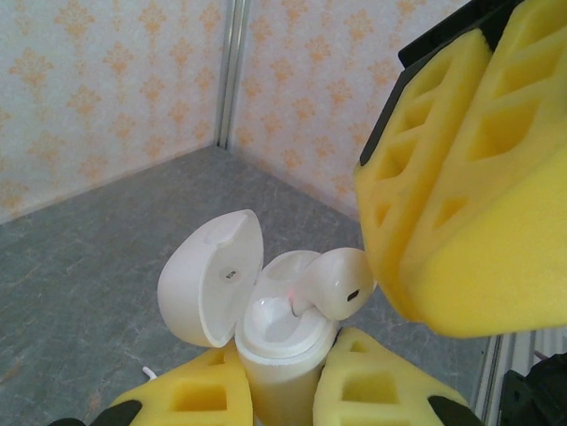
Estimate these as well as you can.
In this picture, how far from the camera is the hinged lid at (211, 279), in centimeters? 7.6 cm
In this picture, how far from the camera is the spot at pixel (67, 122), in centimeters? 60.4 cm
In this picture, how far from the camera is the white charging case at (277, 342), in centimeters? 7.3 cm
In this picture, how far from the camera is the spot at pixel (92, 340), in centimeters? 44.8 cm
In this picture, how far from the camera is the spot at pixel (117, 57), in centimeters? 62.7 cm
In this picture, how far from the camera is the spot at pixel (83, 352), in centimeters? 43.4 cm
